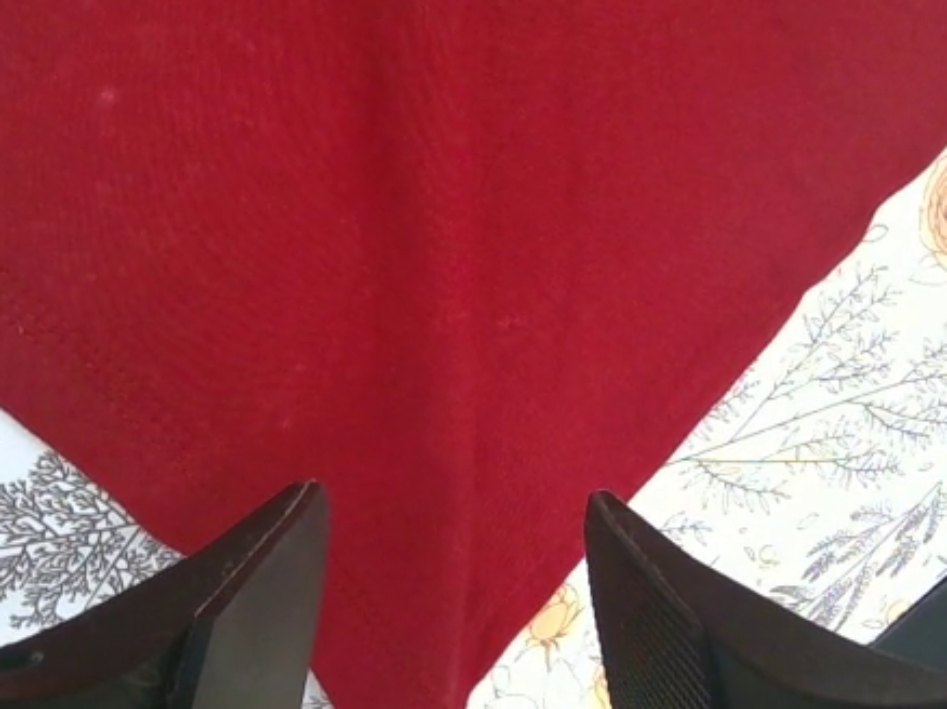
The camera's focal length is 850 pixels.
> How far forward, along the gripper's axis, is the red cloth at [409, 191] from the tips of the jaws? (Unit: metres) Reply in plain English.
Measured along the approach axis, the fingertips are short of the red cloth by 0.079 m.
> How far to the side of the end effector does the red cloth lie? (Unit: metres) Reply in plain English.
I need to move sideways to line up with the red cloth, and the move is 0.010 m left.
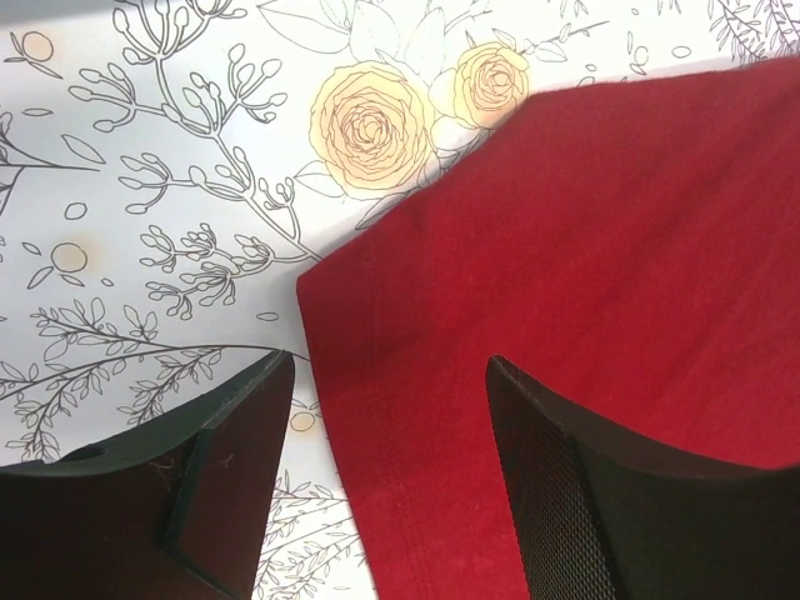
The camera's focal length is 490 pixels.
> How far forward, along the gripper's axis, is the red cloth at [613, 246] from the tips of the jaws? (Unit: metres) Reply in plain English.
Measured along the approach axis, the fingertips are short of the red cloth by 0.054 m.
> How far to the side of the end effector does the red cloth lie? (Unit: metres) Reply in plain English.
I need to move sideways to line up with the red cloth, and the move is 0.086 m right.
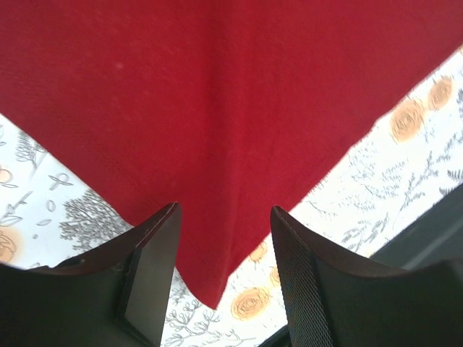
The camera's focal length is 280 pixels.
> How far forward, along the gripper's axis, is the red cloth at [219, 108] from the tips of the jaws? (Unit: metres) Reply in plain English.
Measured along the approach axis, the fingertips are short of the red cloth by 0.072 m.
> How far to the side of the end effector does the red cloth lie? (Unit: metres) Reply in plain English.
I need to move sideways to line up with the red cloth, and the move is 0.003 m left.
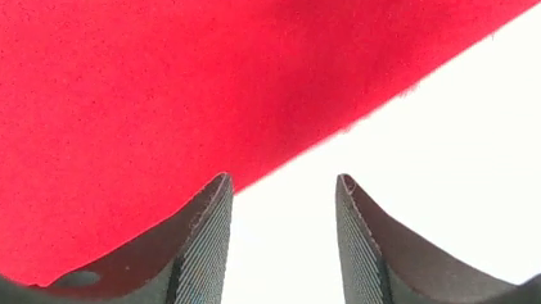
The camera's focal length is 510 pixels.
> How far forward, along the gripper's axis, is the red cloth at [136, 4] from the tips of the jaws? (Unit: metres) Reply in plain English.
Measured along the approach axis, the fingertips are short of the red cloth by 0.085 m.
> How far to the side of the end effector does the red cloth lie? (Unit: metres) Reply in plain English.
I need to move sideways to line up with the red cloth, and the move is 0.060 m left.
